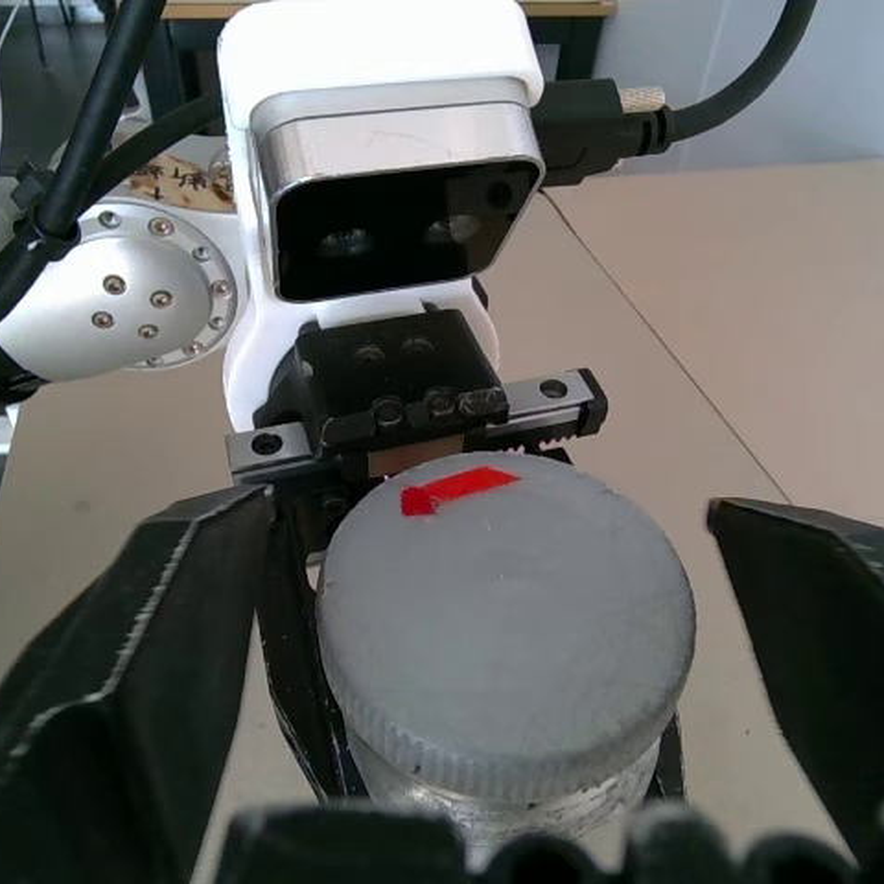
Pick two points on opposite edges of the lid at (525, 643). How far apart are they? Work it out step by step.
True span ≈ 4.6 cm
Opposite edges: (331, 687), (692, 606)
Span in the image = √((692 − 331)² + (687 − 606)²) = 370 px
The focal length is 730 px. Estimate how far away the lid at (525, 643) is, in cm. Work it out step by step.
Depth = focal length × true span ÷ span in the image = 730 × 4.6 ÷ 370 = 9.1 cm
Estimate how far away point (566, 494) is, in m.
0.107
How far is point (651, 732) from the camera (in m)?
0.081
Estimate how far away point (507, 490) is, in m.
0.108
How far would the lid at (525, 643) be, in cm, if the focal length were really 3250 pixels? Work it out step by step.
Depth = focal length × true span ÷ span in the image = 3250 × 4.6 ÷ 370 = 40.4 cm
